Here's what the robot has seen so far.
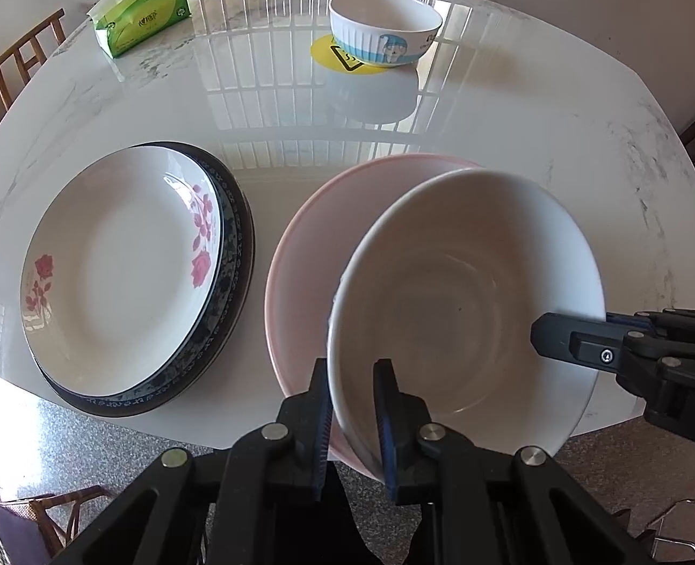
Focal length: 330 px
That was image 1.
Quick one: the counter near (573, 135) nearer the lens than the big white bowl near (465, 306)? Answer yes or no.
No
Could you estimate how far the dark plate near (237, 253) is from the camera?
It's 0.175 meters away.
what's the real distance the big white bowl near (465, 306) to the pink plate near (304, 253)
Approximately 0.078 meters.
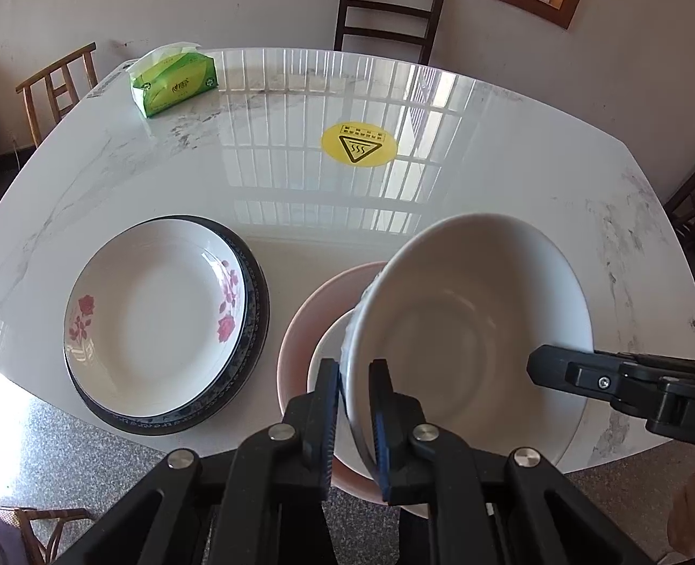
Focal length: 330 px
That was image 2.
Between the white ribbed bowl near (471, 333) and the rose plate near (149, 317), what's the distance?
0.243 meters or so.
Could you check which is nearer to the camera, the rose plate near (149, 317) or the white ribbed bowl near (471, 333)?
The closer one is the white ribbed bowl.
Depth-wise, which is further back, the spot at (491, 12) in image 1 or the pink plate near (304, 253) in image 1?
The spot at (491, 12) in image 1 is further away.
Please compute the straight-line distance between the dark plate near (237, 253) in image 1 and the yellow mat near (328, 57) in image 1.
~0.250 meters
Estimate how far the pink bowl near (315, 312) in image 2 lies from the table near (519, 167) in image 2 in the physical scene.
I'd say 0.397 meters.
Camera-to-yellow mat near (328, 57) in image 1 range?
0.287 meters, roughly.
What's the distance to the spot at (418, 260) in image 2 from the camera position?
Approximately 0.135 meters.
